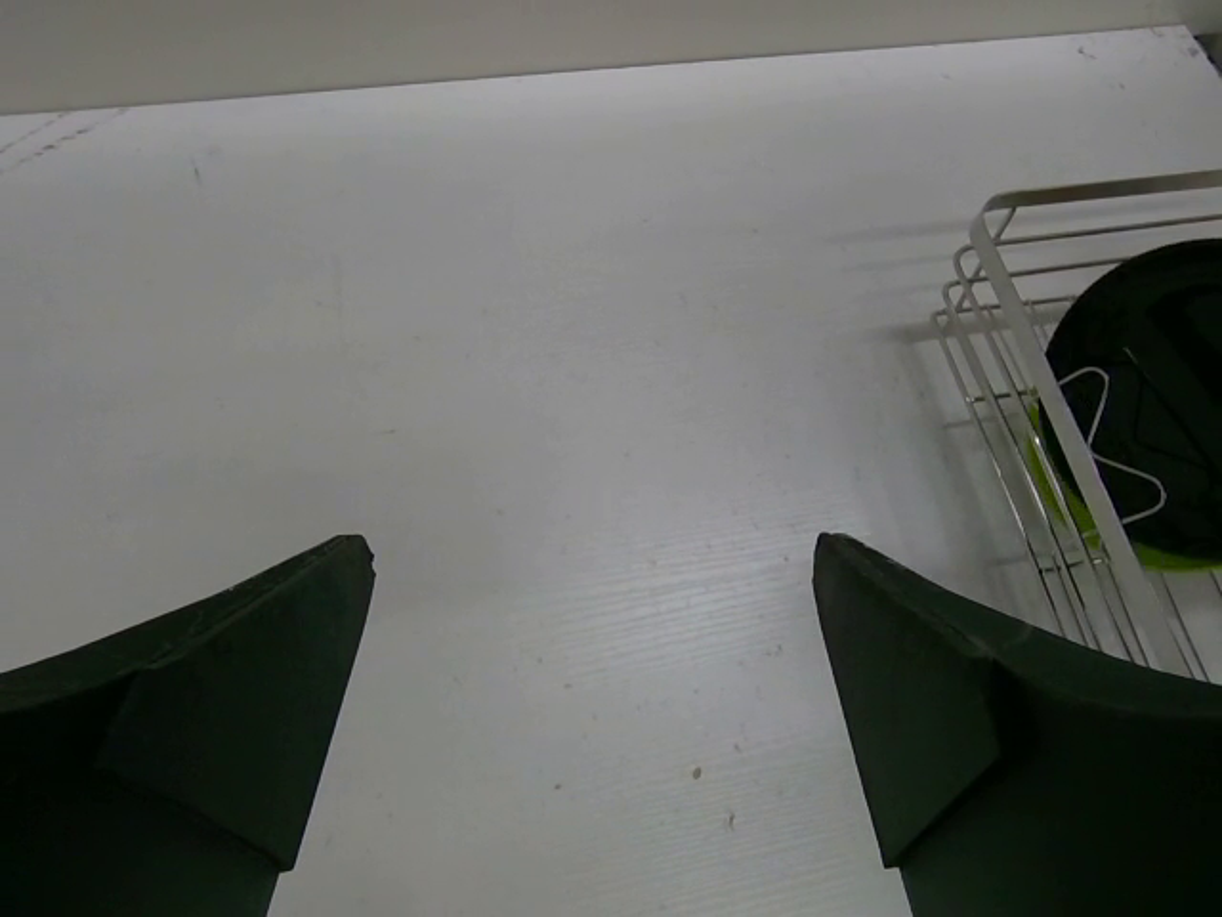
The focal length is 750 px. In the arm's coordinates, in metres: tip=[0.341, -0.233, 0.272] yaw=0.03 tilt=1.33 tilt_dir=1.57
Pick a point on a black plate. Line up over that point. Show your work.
Black plate: at (1156, 409)
Going straight down, the gripper lands at: (560, 713)
Gap right in the image ≈ 0.289 m
Gap up in the image ≈ 0.130 m
Image right, in the arm's axes = (cos(yaw), sin(yaw)) = (cos(0.03), sin(0.03)) = (1.000, 0.030)
Image up, in the arm's axes = (-sin(yaw), cos(yaw)) = (-0.030, 1.000)
Move = gap right × image right + gap up × image up = 0.289 × (1.000, 0.030) + 0.130 × (-0.030, 1.000) = (0.285, 0.139) m
New position = tip + move = (0.341, -0.233) + (0.285, 0.139) = (0.626, -0.094) m
Distance to move = √(0.285² + 0.139²) = 0.317 m
Lined up already (within 0.02 m)? 0.317 ≥ 0.02, so no
